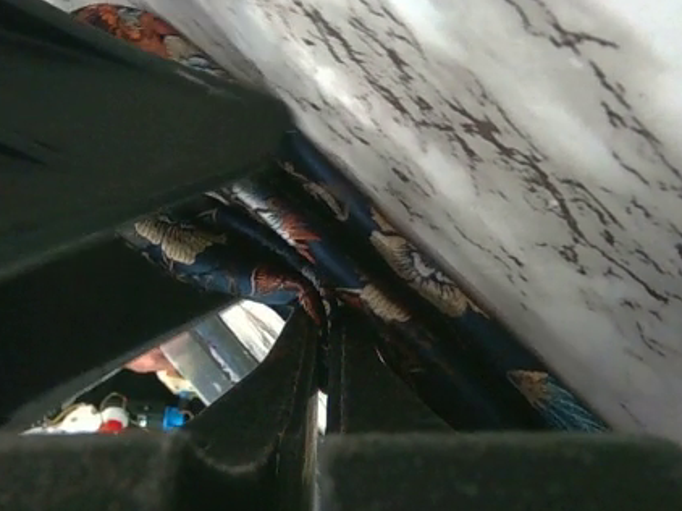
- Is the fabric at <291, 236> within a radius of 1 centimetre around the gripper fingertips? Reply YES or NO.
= NO.
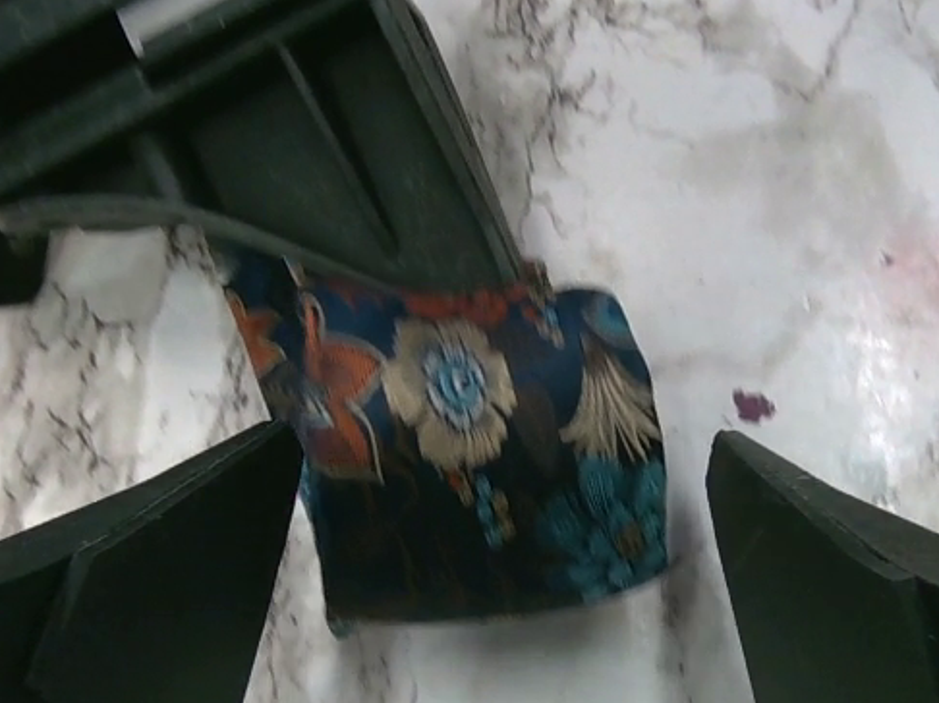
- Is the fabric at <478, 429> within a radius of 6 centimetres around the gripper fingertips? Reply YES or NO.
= YES.
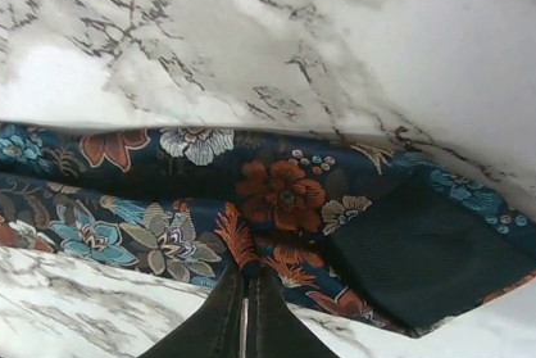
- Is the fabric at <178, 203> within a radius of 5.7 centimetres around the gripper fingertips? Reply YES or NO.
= YES.
